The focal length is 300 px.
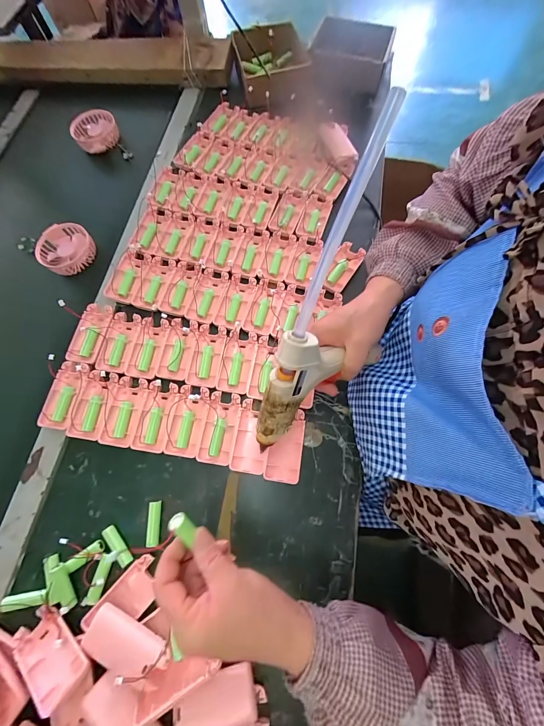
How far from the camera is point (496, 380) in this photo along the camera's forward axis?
0.674 ft

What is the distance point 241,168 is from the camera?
1.820 ft

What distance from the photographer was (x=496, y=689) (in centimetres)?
22.3

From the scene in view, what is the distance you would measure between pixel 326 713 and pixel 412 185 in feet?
2.822

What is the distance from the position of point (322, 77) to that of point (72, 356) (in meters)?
0.667

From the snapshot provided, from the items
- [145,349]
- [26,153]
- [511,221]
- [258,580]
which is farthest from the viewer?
[26,153]

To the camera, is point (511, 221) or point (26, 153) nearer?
point (511, 221)

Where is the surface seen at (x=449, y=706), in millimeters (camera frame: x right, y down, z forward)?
(128, 249, 215)

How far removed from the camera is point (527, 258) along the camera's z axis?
19.9 cm

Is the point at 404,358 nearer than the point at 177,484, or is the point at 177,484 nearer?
the point at 404,358

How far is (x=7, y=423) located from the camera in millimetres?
571

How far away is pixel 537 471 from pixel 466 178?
294 millimetres

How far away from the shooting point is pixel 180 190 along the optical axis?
20.88 inches

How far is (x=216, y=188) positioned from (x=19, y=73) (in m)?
0.602

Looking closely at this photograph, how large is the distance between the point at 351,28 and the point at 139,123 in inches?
19.57

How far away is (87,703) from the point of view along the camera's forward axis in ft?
0.973

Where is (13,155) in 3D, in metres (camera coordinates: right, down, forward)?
(-0.703, -0.564, 0.808)

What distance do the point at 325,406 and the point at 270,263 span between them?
25.0cm

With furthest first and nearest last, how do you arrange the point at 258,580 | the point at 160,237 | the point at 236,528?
the point at 160,237, the point at 236,528, the point at 258,580

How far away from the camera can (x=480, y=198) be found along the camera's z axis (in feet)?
0.994

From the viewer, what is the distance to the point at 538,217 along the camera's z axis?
0.194m

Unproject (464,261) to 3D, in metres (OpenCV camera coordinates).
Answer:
(0.158, -0.083, 0.245)
